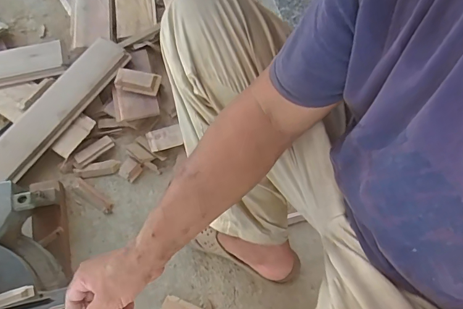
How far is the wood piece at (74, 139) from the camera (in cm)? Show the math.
Edge pixels: (90, 118), (57, 154)
Physical span ≈ 10.5 cm
Span in pixels = sqrt((90 - 57)^2 + (154 - 118)^2) = 49 px
Focal length ≈ 380 px
Distance from the camera = focal length * physical span / span in pixels = 380 * 10.5 / 49 = 81.4 cm
